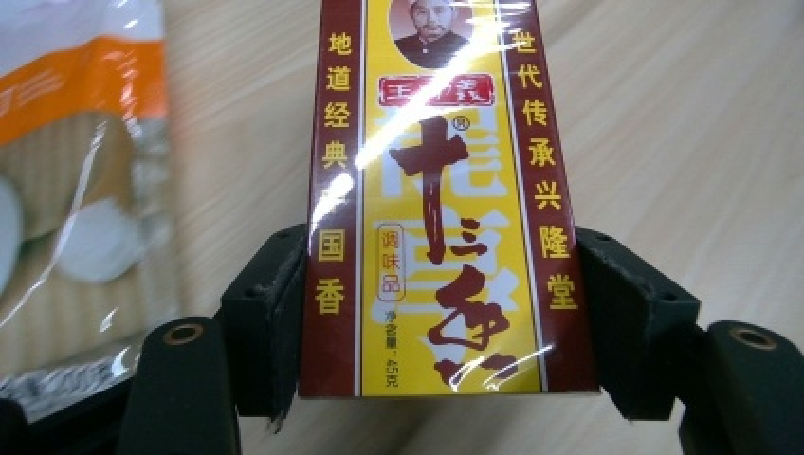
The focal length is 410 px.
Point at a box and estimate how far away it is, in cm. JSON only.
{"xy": [444, 306], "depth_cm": 7.7}
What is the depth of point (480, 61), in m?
0.10
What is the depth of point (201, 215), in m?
0.16
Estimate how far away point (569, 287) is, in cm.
7.8
